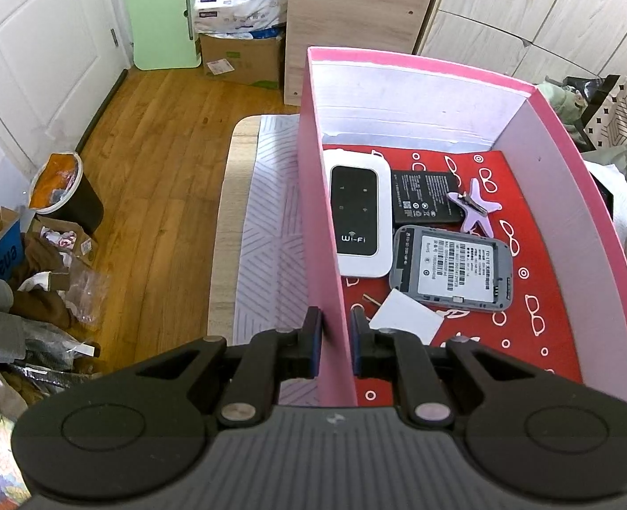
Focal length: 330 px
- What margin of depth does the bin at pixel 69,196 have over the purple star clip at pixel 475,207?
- Roughly 20.6 inches
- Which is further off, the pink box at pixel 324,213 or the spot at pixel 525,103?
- The spot at pixel 525,103
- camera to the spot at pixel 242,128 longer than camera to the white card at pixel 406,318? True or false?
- True
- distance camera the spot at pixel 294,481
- Roughly 1.8 inches
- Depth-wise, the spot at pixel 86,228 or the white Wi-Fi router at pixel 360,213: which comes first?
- The white Wi-Fi router at pixel 360,213
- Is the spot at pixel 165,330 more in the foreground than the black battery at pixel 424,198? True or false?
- False
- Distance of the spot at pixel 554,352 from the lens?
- Roughly 7.9 inches
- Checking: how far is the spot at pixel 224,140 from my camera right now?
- Roughly 45.4 inches
